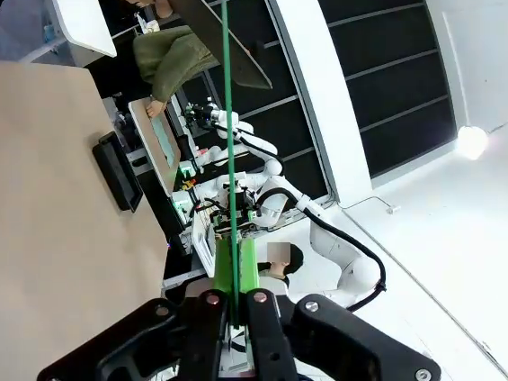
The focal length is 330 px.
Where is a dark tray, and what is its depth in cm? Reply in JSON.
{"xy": [110, 156], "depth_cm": 74.7}
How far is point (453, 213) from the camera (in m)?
3.769
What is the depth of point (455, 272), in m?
2.881
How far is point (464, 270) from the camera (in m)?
2.844
